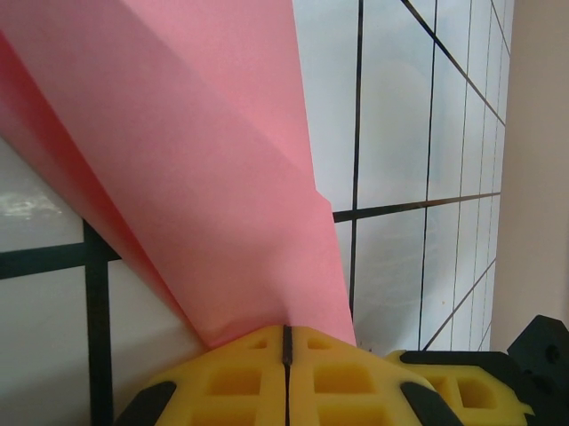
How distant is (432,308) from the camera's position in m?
0.25

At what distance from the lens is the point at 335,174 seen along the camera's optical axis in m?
0.13

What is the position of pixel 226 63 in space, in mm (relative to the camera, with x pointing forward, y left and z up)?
(77, 12, 33)

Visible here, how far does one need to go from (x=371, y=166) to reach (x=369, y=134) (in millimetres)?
13

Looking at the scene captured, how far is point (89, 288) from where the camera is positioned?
6.0 centimetres

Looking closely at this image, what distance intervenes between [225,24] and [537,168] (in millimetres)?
630

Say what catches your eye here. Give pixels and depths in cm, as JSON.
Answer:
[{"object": "paper", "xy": [195, 161], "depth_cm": 6.8}]

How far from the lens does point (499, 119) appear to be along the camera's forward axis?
0.46 meters

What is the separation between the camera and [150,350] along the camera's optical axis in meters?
0.07

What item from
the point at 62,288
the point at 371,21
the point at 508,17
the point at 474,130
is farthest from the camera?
the point at 508,17

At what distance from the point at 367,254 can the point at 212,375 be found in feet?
0.32

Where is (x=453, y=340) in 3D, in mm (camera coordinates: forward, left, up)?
(319, -157, -115)

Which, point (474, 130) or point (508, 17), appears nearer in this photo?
point (474, 130)

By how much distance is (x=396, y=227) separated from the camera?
0.583 ft

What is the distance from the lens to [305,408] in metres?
0.06

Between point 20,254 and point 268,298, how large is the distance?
53 millimetres

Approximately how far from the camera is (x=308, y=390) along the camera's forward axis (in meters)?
0.06

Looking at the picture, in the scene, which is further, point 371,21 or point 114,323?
point 371,21
